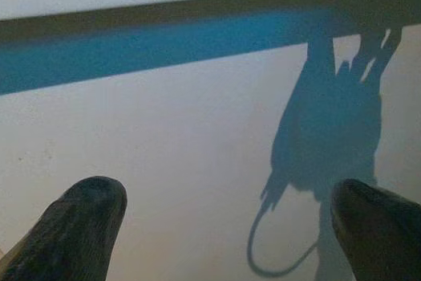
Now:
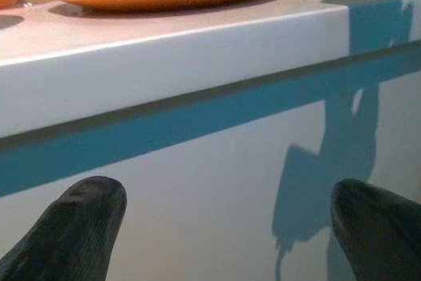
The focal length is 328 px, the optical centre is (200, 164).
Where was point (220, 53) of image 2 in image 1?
out of view
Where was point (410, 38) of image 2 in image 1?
out of view
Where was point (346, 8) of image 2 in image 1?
out of view
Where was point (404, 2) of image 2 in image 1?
out of view
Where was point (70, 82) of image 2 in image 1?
out of view
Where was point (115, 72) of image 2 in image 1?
out of view
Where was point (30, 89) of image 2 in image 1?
out of view
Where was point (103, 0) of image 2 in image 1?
out of view
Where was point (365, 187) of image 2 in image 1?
on the gripper
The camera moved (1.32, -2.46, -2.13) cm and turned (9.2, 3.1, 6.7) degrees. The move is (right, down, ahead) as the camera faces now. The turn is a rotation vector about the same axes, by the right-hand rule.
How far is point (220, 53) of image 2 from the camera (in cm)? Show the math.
In image 1: out of view, so can't triangulate
Depth by eye: about 19.2 cm
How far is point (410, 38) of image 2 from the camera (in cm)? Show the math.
In image 1: out of view, so can't triangulate
Depth by eye: about 26.3 cm
